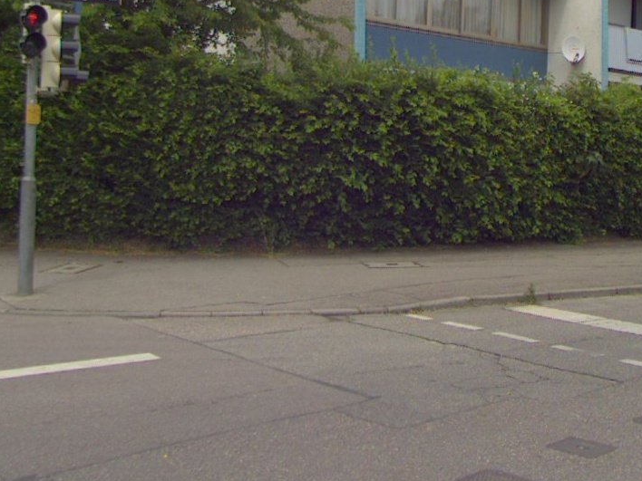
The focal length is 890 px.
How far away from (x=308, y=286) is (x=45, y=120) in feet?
16.7

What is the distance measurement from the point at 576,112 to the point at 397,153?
324 centimetres

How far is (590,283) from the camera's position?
10425mm

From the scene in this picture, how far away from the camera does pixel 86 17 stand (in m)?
12.8

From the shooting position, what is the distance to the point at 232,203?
13.4 m

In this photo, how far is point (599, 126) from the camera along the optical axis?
14.4m

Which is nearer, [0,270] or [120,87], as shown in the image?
[0,270]

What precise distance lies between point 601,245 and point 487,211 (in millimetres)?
1888

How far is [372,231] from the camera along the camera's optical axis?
547 inches

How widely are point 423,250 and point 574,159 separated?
318cm

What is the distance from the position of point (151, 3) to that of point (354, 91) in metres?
3.14

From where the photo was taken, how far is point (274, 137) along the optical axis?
1279 cm

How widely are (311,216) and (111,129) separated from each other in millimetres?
3188

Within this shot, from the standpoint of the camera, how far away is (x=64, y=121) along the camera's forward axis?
12.9 m

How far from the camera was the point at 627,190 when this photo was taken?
50.1 feet

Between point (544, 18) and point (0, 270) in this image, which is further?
point (544, 18)

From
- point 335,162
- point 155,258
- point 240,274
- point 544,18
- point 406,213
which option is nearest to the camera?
point 240,274

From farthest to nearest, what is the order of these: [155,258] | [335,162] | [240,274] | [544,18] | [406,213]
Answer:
1. [544,18]
2. [406,213]
3. [335,162]
4. [155,258]
5. [240,274]

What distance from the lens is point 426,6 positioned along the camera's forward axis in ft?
65.4

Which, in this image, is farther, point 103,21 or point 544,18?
point 544,18

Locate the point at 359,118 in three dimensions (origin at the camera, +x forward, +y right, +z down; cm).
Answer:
(1296, 57, -173)

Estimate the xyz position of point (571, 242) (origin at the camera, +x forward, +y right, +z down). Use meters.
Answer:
(14.15, 3.99, 0.03)

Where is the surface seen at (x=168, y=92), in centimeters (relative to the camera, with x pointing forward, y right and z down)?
(1259, -217, -202)
